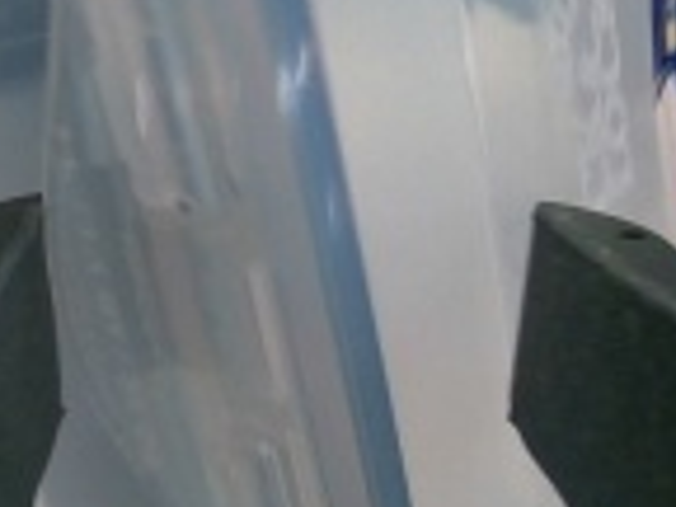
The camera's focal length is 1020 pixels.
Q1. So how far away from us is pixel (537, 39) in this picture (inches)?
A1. 6.2 inches

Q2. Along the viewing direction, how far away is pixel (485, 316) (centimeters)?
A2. 15.0 centimeters

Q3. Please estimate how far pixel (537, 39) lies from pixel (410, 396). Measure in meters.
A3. 0.060 meters

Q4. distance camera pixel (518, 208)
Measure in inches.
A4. 6.2 inches

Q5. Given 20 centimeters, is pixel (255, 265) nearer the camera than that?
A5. yep

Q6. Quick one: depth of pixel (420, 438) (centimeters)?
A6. 13.5 centimeters

